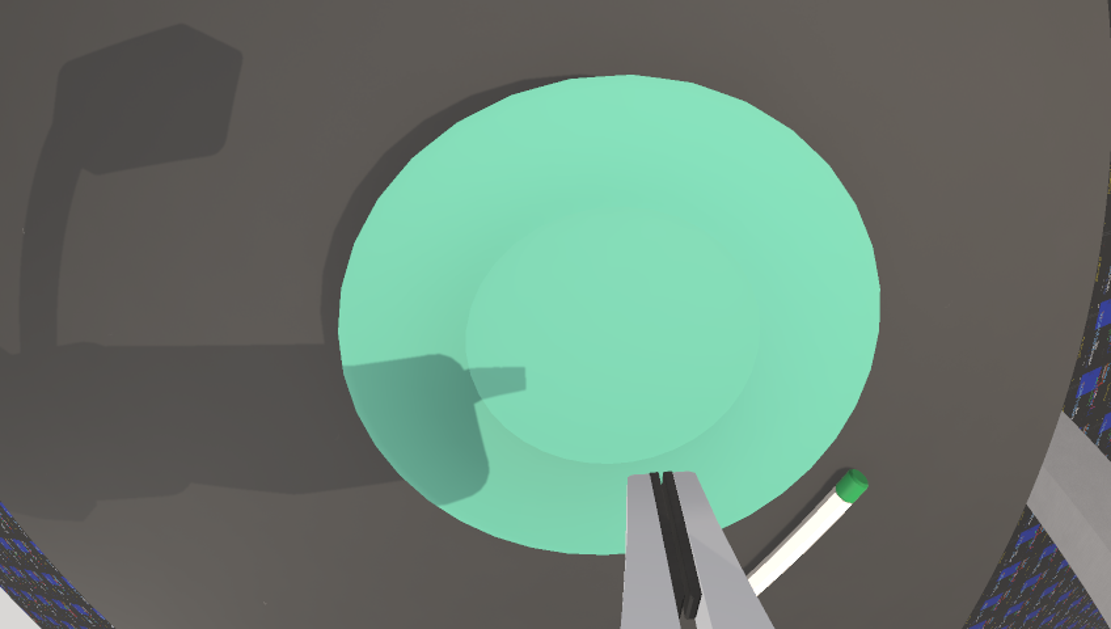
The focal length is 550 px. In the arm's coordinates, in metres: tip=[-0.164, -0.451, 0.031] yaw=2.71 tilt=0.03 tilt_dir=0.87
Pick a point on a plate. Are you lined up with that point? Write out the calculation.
Plate: pixel (607, 308)
Spot straight below the gripper: (632, 352)
Error right in the picture ≈ -0.007 m
Error up in the picture ≈ 0.015 m
Picture right, in the arm's axes = (cos(yaw), sin(yaw)) = (cos(2.71), sin(2.71)) = (-0.908, 0.418)
Picture up, in the arm's axes = (-sin(yaw), cos(yaw)) = (-0.418, -0.908)
Move = error right × picture right + error up × picture up = -0.007 × (-0.908, 0.418) + 0.015 × (-0.418, -0.908) = (0.000, -0.017) m
New position = tip + move = (-0.164, -0.451) + (0.000, -0.017) = (-0.164, -0.468) m
Length of the move = √(0.000² + (-0.017)²) = 0.017 m
Lined up (within 0.02 m)? 0.017 < 0.02, so yes
